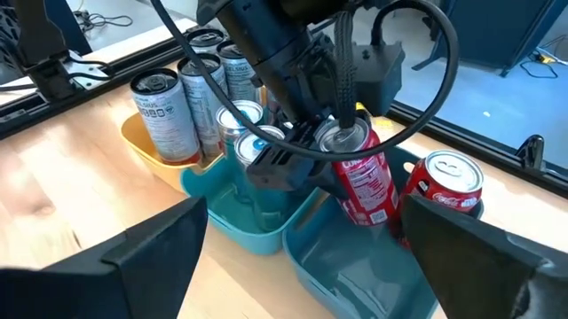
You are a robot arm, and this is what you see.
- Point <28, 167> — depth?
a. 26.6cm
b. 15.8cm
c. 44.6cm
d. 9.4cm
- c
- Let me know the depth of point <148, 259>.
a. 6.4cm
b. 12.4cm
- a
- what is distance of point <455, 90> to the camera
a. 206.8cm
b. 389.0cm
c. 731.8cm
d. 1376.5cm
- a
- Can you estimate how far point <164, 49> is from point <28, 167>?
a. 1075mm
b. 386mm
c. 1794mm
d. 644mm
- b
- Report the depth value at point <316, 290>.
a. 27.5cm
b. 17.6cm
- a
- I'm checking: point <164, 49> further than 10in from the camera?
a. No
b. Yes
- b
